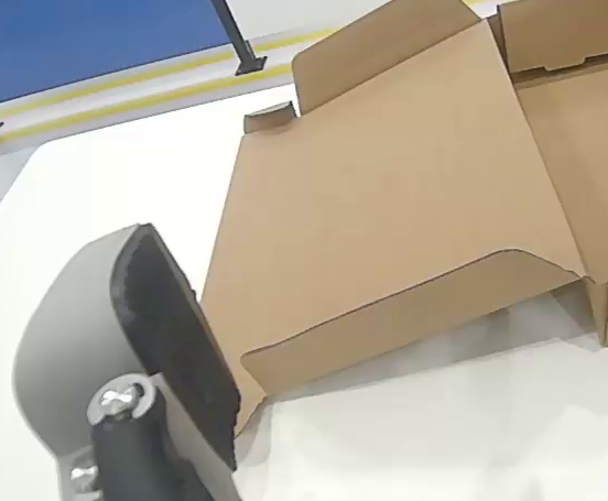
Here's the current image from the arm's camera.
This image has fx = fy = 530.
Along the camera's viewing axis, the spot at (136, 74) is 290.4 centimeters out.
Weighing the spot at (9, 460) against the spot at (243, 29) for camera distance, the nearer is the spot at (9, 460).
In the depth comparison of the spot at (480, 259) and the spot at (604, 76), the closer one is the spot at (480, 259).
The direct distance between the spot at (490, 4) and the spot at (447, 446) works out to 243.6 centimeters.
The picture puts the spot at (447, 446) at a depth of 28.6 centimeters.
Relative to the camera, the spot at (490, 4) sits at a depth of 224.6 centimeters.
